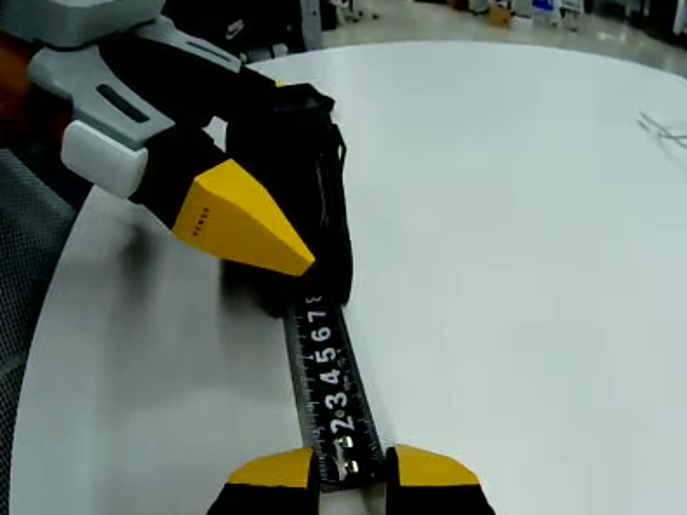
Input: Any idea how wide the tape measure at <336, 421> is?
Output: Approximately 22mm.
